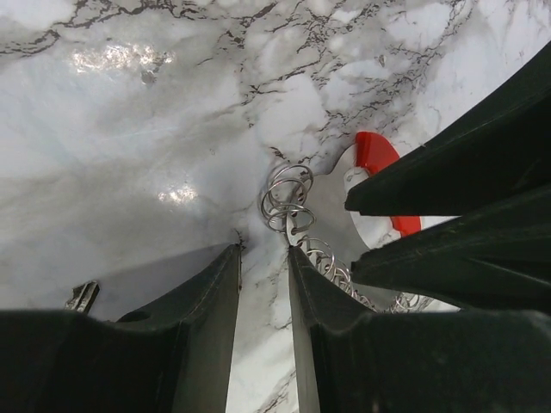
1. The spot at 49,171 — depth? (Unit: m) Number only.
0.101
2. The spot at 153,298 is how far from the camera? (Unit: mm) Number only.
132
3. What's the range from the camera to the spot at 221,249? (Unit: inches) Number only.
5.9
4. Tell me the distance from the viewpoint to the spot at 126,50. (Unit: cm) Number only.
10.8
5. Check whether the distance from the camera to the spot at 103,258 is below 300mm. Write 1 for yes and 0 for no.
1
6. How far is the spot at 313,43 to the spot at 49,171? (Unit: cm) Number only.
12.3
